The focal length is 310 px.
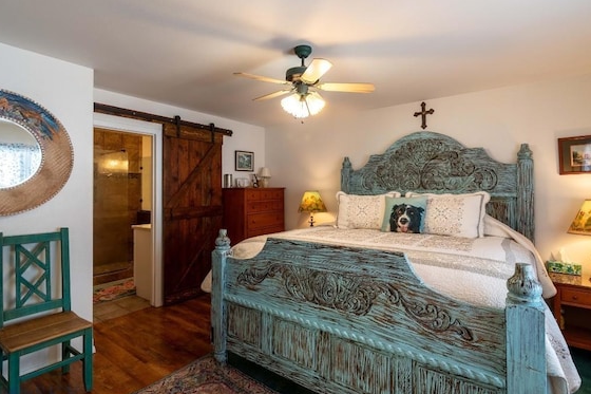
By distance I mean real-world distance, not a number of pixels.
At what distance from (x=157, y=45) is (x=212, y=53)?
372 millimetres

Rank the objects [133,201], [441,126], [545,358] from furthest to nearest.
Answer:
[133,201]
[441,126]
[545,358]

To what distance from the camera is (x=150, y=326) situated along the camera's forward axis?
9.78 feet

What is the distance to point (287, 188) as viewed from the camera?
4.73 metres

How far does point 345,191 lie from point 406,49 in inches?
80.1

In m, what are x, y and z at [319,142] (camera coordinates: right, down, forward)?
(0.33, -0.78, 4.41)

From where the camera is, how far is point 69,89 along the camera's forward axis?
2372 mm

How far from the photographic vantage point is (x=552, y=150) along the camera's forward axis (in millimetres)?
2913

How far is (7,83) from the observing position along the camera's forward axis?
2092 mm

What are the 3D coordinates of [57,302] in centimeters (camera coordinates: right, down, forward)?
(-172, 76, 220)

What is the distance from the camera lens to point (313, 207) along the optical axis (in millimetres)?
4037

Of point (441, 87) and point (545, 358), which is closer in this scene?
point (545, 358)

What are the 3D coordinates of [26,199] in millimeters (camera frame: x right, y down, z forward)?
(-1884, 15, 2140)

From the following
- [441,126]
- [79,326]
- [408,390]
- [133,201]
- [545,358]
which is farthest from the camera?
[133,201]

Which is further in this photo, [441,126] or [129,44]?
[441,126]

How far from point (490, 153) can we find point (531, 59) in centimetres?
100

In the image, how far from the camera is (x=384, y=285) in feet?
5.17

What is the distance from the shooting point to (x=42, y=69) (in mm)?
2248

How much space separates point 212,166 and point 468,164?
299cm

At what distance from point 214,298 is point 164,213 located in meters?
1.61

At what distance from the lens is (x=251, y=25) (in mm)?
1875

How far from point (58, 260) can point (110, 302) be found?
1.58 meters

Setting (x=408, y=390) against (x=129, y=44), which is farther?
(x=129, y=44)
